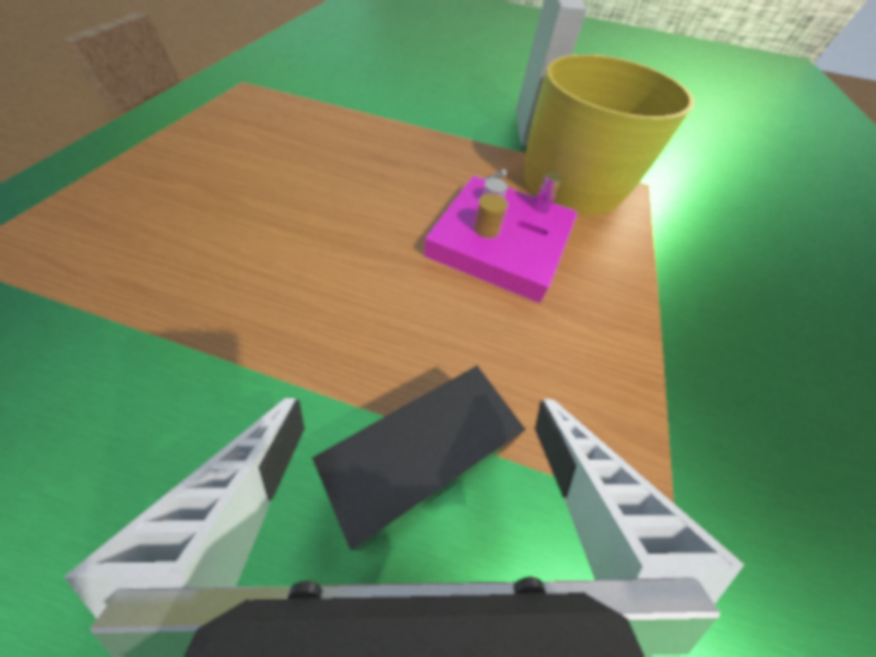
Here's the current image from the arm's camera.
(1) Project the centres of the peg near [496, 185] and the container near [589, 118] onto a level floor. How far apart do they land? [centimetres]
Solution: Around 9.7 centimetres
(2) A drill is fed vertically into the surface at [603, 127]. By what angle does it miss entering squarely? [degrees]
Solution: Around 90°
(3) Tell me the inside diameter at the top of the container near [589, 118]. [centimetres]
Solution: Around 9.3 centimetres
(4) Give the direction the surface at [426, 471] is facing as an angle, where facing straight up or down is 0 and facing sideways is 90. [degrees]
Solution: Around 0°
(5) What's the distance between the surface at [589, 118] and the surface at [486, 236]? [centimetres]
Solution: Around 9.5 centimetres
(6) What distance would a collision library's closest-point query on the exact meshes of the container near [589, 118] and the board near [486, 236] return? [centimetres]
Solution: Around 1.7 centimetres
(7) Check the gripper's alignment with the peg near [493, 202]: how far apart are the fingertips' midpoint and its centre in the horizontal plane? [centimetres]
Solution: Around 14.4 centimetres
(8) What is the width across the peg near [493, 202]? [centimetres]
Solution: Around 1.8 centimetres
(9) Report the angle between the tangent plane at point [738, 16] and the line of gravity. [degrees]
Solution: Around 0°
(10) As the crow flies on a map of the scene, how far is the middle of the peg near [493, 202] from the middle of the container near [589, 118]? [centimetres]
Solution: Around 12.2 centimetres
